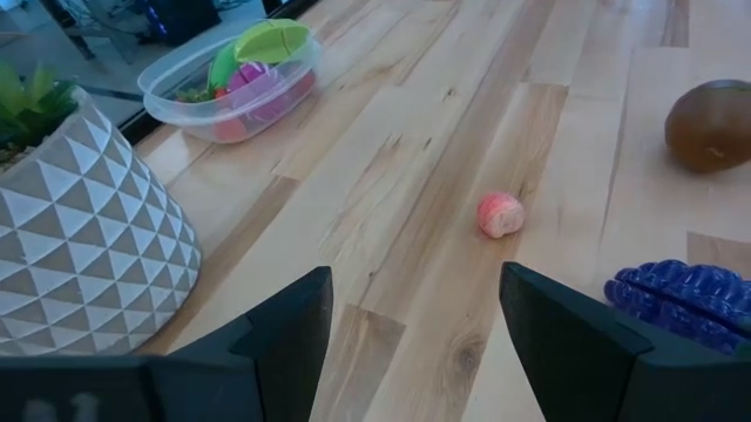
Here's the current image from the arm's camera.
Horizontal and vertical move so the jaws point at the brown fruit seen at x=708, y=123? right by 18.4 centimetres, up by 3.0 centimetres
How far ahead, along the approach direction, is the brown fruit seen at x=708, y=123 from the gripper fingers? ~13.2 centimetres
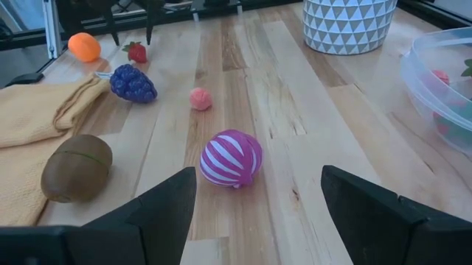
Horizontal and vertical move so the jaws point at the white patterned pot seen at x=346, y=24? right by 14.1 centimetres, up by 8.2 centimetres
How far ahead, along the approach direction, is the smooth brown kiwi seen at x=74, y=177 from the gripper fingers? ~8.1 centimetres
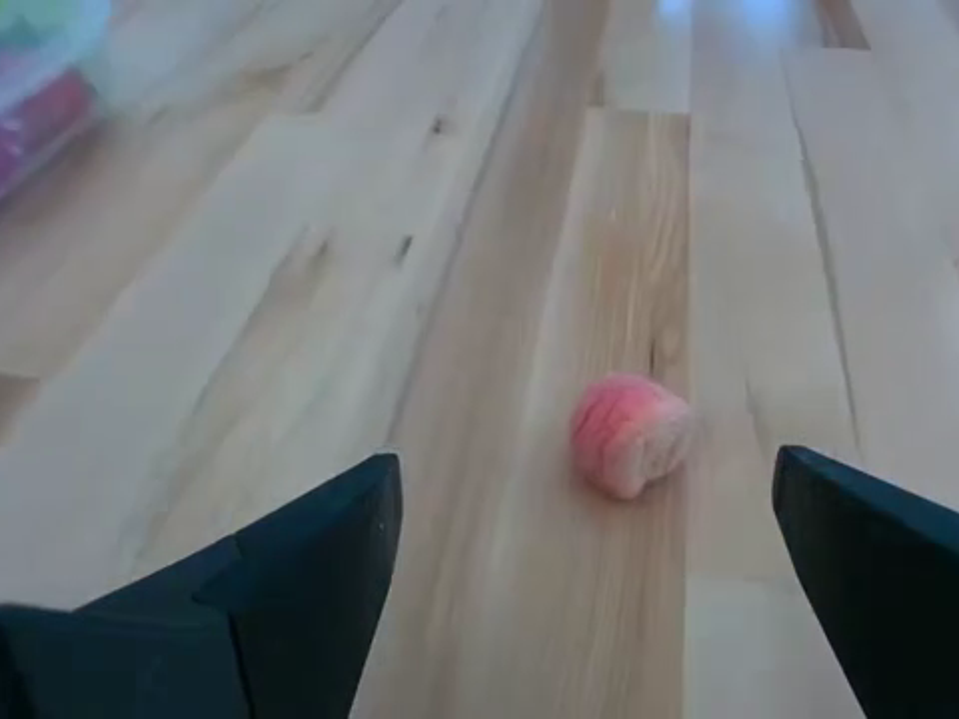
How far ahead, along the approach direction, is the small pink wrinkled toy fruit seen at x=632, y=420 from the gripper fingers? ~3.4 centimetres
